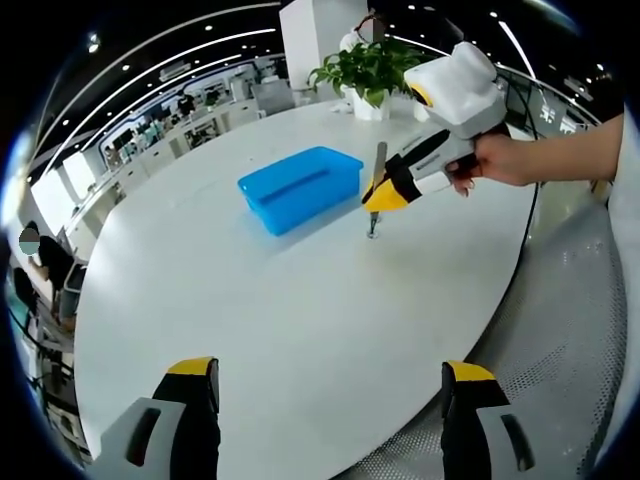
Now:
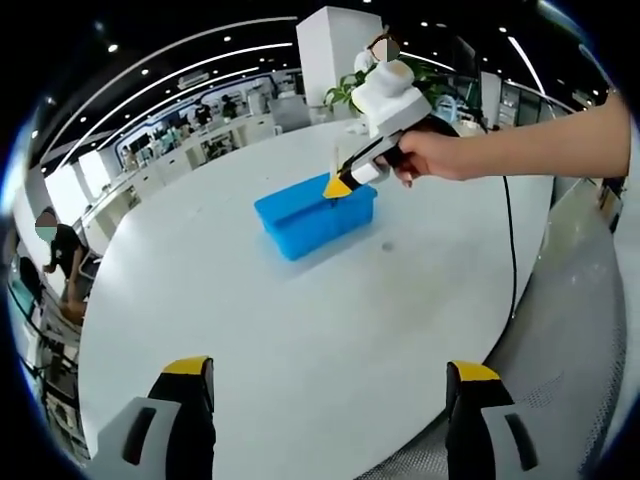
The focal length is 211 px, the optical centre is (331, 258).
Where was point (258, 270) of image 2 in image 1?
[244, 249]
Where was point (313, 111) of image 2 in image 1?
[297, 94]
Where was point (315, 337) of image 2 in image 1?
[305, 312]
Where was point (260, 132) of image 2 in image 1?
[244, 117]
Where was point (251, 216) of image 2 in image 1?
[236, 196]
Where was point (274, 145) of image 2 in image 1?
[258, 127]
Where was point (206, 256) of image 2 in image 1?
[192, 240]
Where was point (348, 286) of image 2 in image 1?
[337, 259]
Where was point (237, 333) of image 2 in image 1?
[225, 314]
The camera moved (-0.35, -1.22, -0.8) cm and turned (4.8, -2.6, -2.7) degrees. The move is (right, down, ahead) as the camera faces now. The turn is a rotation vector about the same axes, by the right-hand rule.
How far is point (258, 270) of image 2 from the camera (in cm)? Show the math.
Match in image 1: (244, 249)
Lens distortion: small
With the camera's turn undone = (244, 249) rotated by (-4.8, 2.6, 2.7) degrees = (255, 263)
Parallax in y = 263 - 270 = -7 px, too small to triangulate
Depth by eye: about 29.6 cm
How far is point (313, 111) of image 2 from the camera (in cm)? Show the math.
Match in image 1: (297, 94)
Lens distortion: too large to triangulate
Depth by eye: about 215.5 cm
